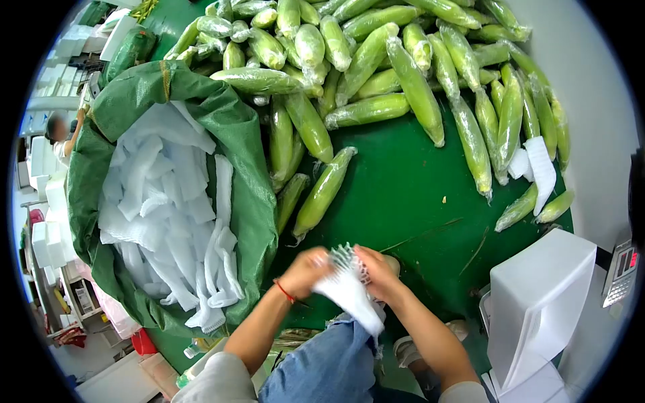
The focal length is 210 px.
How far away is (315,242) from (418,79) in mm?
456

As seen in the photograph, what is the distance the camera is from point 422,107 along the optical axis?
370mm

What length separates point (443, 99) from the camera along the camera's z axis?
16.44 inches

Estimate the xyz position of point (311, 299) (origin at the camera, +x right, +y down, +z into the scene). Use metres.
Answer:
(-0.052, 0.276, 0.535)

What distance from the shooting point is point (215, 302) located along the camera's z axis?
0.383 metres

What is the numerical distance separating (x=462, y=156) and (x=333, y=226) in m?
0.376

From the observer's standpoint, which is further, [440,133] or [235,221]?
[235,221]

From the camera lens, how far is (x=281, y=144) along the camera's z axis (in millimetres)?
416

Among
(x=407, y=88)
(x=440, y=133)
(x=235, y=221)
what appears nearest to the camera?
(x=407, y=88)

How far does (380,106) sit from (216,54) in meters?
0.510

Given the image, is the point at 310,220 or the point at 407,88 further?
the point at 310,220

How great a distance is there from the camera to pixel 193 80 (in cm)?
26.5

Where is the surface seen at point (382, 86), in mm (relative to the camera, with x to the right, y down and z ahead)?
(118, -257, 401)

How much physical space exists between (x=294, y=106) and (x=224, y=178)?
235 mm

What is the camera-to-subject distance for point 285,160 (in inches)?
16.86

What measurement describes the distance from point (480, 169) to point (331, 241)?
16.02 inches

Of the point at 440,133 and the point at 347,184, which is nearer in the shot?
the point at 440,133

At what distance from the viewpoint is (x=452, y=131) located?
1.401ft

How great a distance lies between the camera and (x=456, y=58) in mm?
313

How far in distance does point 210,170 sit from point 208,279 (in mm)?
284

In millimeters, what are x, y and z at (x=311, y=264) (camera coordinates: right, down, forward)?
(-34, 120, 380)

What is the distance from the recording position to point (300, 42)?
0.994ft

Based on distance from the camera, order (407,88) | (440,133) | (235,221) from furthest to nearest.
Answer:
1. (235,221)
2. (440,133)
3. (407,88)
